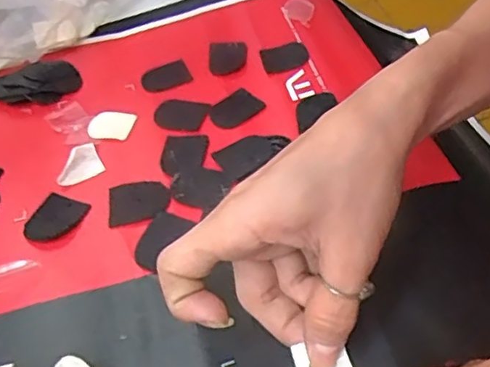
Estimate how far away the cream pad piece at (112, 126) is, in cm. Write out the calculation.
Endpoints: (87, 125), (133, 126)
Real span ≈ 3.1 cm
Apparent span = √((133 − 87)² + (126 − 125)²) = 46 px
Focal length ≈ 580 px
Depth = focal length × real span / apparent span = 580 × 3.1 / 46 = 39.1 cm
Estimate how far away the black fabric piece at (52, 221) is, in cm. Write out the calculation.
Endpoints: (74, 199), (35, 243)
Real span ≈ 3.3 cm
Apparent span = √((74 − 35)² + (243 − 199)²) = 59 px
Depth = focal length × real span / apparent span = 580 × 3.3 / 59 = 32.4 cm
